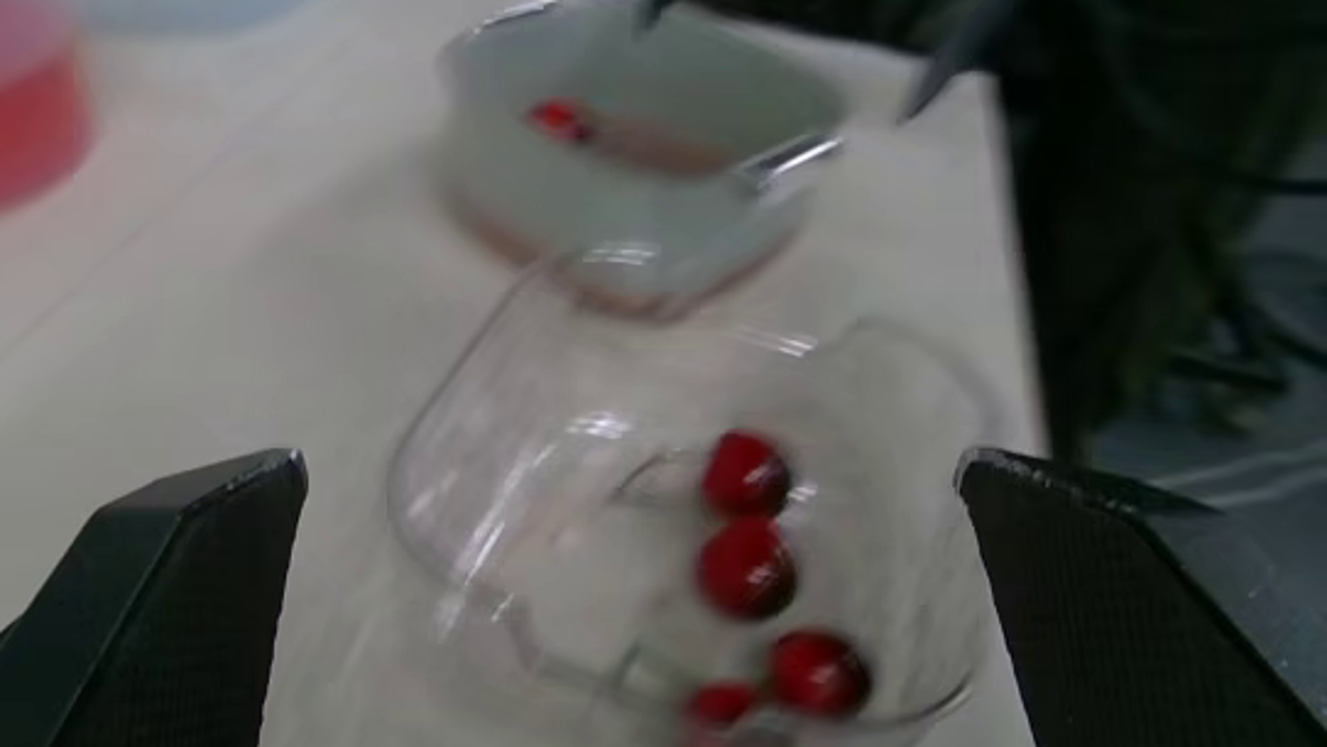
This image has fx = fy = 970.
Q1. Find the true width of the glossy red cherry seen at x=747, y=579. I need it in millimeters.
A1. 30 mm or so.

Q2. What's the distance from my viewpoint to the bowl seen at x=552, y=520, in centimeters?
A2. That's 32.7 cm.

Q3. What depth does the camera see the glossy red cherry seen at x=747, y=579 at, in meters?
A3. That's 0.292 m.

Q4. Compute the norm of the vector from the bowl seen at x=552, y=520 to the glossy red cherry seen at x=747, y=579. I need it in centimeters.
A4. Best guess: 7.0 cm.

